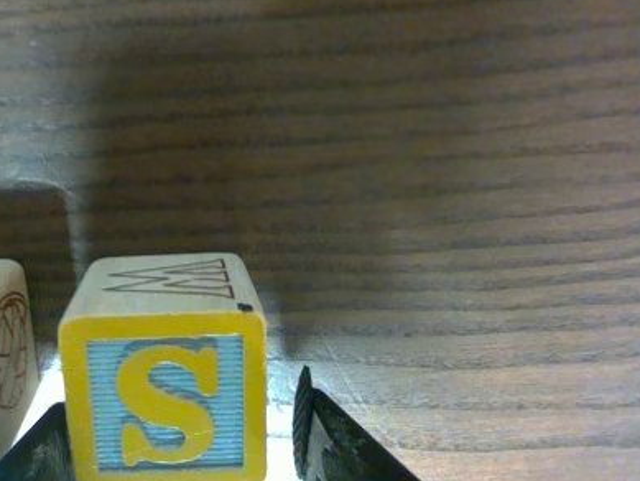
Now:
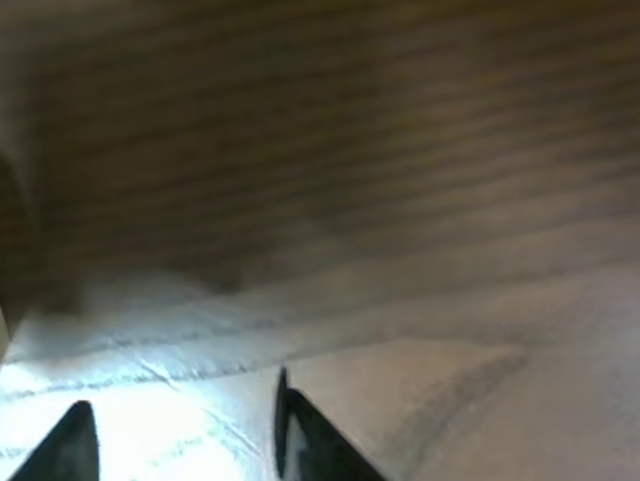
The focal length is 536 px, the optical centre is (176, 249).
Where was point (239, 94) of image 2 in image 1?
[552, 156]
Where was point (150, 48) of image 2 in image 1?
[469, 92]
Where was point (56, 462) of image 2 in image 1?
on the gripper
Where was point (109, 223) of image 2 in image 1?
[376, 274]
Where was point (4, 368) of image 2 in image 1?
hidden
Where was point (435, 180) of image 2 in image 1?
out of view
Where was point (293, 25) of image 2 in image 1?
[637, 86]
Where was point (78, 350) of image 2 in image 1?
hidden
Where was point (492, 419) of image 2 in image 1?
out of view
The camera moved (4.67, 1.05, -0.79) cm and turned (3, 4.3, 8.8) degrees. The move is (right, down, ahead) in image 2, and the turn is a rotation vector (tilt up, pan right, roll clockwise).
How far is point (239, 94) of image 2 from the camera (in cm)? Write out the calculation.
In image 1: (552, 156)
Lens distortion: small
Corrected for the turn = (552, 156) rotated by (-3, -4.3, -8.8) degrees = (477, 138)
Disparity in x = 477 - 239 = 238 px
Pixels from centre = 477 - 176 = 301 px
Depth = (focal length × move right - pixels from centre × move ahead) / disparity = (536 × 4.67 - 301 × (-0.79)) / 238 = (2503.12 - (-237.79)) / 238 = 2740.91 / 238 = 11.5 cm
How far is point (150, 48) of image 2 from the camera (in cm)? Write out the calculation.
In image 1: (469, 92)
Lens distortion: small
Corrected for the turn = (469, 92) rotated by (-3, -4.3, -8.8) degrees = (391, 89)
Disparity in x = 391 - 150 = 241 px
Pixels from centre = 391 - 176 = 215 px
Depth = (focal length × move right - pixels from centre × move ahead) / disparity = (536 × 4.67 - 215 × (-0.79)) / 241 = (2503.12 - (-169.85)) / 241 = 2672.97 / 241 = 11.1 cm
